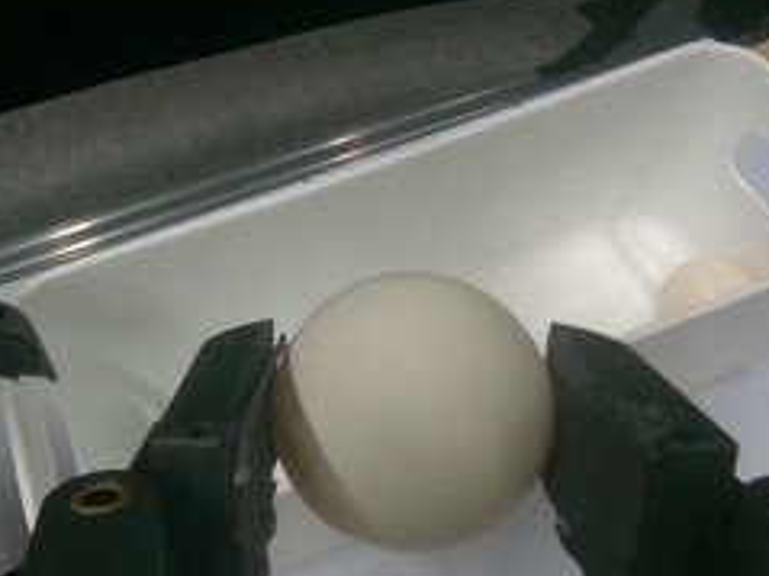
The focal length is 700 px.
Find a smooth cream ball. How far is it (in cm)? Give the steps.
Position in the image: (413, 403)
Edges: (275, 411), (551, 411)
Apparent size = 551 - 275 = 276 px
Actual size ≈ 3.7 cm
Distance = focal length × actual size / apparent size = 700 × 3.7 / 276 = 9.4 cm
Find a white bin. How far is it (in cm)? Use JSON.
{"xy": [680, 159], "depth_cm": 29.3}
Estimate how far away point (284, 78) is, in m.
1.440
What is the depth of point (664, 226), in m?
0.321
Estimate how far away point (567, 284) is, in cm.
31.9
